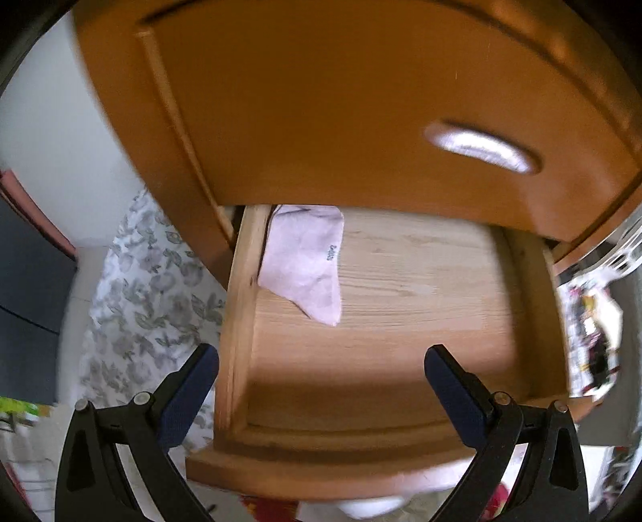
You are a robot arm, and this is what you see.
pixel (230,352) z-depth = 17 centimetres
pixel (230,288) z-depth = 19 centimetres
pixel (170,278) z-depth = 44 centimetres
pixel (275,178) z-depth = 15 centimetres
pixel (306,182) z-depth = 16 centimetres
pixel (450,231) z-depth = 30 centimetres
